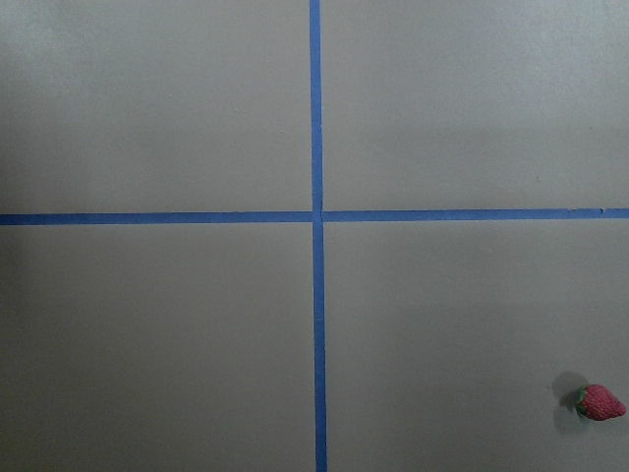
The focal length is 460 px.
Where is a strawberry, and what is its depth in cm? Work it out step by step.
Pixel: (597, 403)
Opposite edges: (577, 402), (620, 402)
Size in the image = 620 − 577 = 43 px
Actual size ≈ 3.5 cm
Distance from the camera = focal length × actual size / size in the image = 460 × 3.5 / 43 = 37.4 cm
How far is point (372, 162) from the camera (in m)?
0.422
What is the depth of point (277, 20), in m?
0.426
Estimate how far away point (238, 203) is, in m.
0.416
